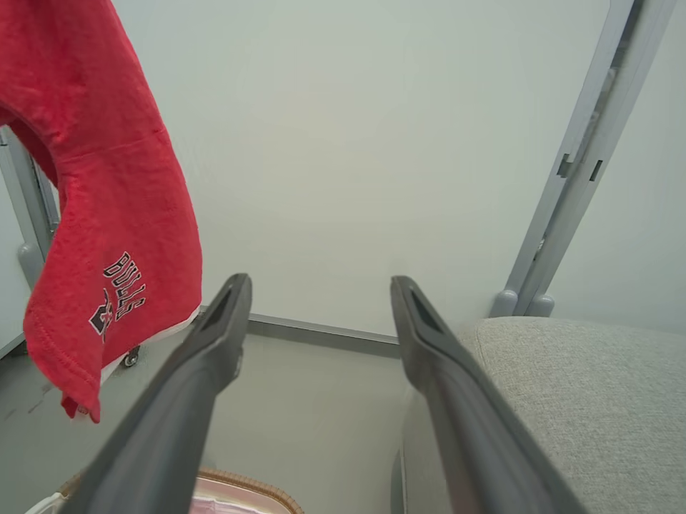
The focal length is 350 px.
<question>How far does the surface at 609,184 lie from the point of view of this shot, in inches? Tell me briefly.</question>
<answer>Approximately 24.3 in.</answer>
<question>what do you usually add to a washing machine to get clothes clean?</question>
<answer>Laundry detergent</answer>
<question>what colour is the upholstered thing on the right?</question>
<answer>It's a light grey.</answer>
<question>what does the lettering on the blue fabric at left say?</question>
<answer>The fabric is red, not blue, and the lettering on it reads BULLS.</answer>
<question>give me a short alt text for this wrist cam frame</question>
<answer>A gripper's two fingers point into a room with pale panels, a piece of clothing at left and a textured upholstered piece at right.</answer>
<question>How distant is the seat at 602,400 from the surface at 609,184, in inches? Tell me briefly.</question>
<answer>Around 17.5 in.</answer>
